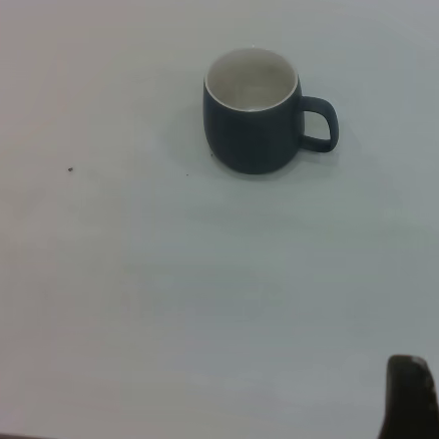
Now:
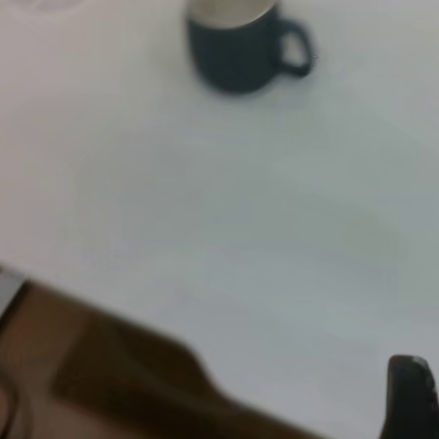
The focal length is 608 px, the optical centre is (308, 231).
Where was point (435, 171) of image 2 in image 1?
[290, 206]
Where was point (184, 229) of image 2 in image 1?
[42, 324]
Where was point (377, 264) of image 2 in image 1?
[254, 308]
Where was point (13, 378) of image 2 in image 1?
out of view
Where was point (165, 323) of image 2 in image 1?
[39, 430]
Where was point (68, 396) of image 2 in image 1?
out of view
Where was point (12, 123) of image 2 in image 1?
out of view
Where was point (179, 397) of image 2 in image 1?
out of view
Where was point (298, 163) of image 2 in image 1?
[152, 228]
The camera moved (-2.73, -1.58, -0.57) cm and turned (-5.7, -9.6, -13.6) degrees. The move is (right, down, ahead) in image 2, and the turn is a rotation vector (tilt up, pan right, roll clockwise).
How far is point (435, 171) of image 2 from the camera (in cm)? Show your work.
Same point in image 1: (290, 206)
Lens distortion: small
With the camera's turn undone = (290, 206) rotated by (5.7, 9.6, 13.6) degrees = (406, 153)
Shift in x = 406 - 435 = -29 px
Pixels from centre = 406 - 308 = 98 px
Depth = (focal length × move right - pixels from centre × move ahead) / shift = (608 × (-2.73) - 98 × (-0.57)) / (-29) = (-1659.84 - (-55.86)) / (-29) = -1603.98 / (-29) = 55.3 cm
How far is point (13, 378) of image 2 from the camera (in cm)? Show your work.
Same point in image 1: out of view, so can't triangulate
Estimated depth ≈ 128.3 cm
